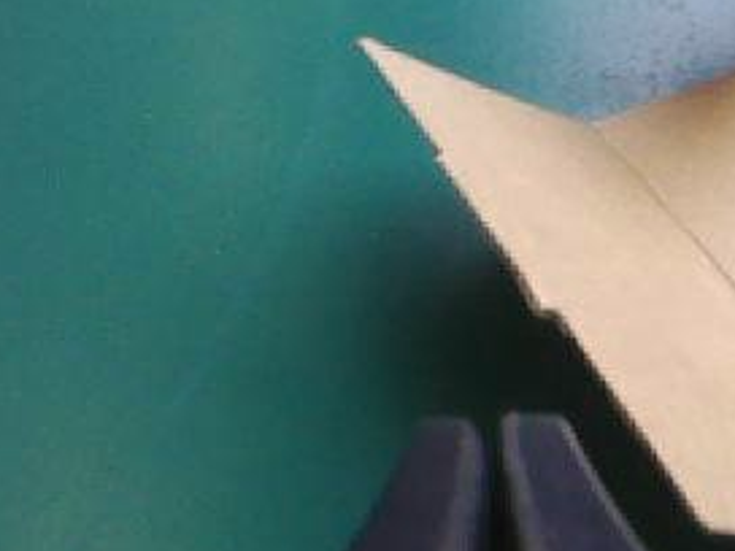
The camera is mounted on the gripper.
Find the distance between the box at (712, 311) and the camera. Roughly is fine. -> 36 centimeters
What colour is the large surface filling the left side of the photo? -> Teal-green
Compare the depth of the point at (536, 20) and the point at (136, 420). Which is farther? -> the point at (536, 20)
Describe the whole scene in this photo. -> A tan, cardboard-like object with a crease and a notched edge juts in from the right over a teal-green surface. It casts a dark shadow beneath it, and two dark gripper fingers point in from the bottom. A blurry patch of pale blue-grey shows in the top right corner.
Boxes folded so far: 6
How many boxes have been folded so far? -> 6 boxes
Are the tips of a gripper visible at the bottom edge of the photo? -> Yes, they are.
